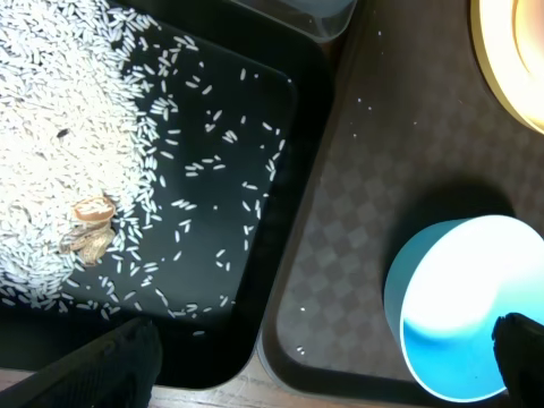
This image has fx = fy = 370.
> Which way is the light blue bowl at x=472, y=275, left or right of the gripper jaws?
right
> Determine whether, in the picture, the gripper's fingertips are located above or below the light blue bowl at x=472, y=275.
below
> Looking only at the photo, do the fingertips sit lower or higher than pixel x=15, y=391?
higher
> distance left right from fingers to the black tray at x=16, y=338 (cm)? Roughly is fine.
15 cm left
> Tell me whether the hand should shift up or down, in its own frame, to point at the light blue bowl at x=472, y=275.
down
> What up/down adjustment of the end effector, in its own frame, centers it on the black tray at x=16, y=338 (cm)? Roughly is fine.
7 cm down
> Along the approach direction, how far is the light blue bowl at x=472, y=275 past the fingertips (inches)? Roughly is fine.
6 in
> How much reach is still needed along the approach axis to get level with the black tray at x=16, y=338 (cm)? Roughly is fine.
6 cm
